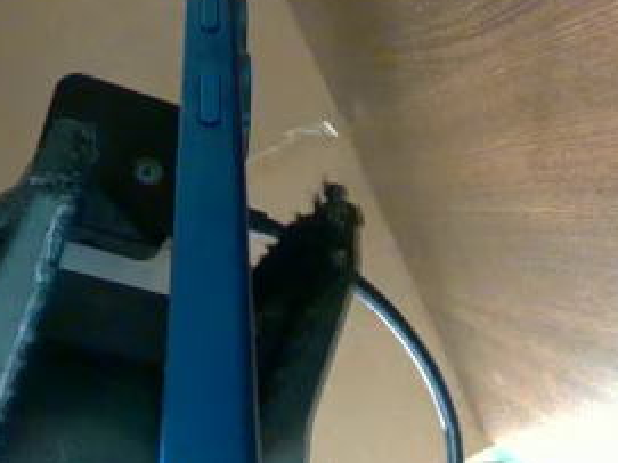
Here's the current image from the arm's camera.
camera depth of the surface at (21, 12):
0.77 metres
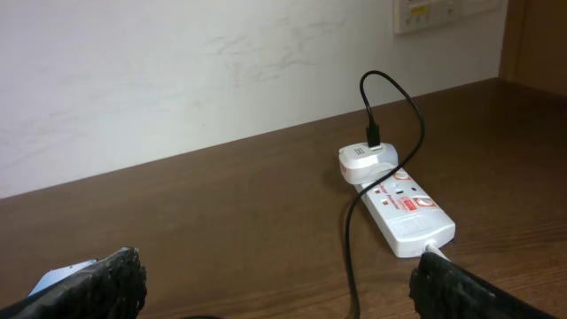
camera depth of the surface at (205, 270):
0.33 metres
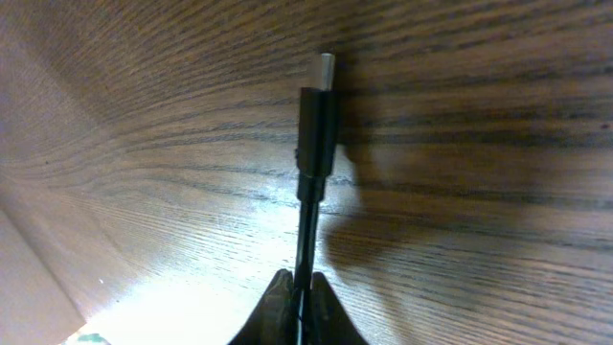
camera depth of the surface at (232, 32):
0.08 metres
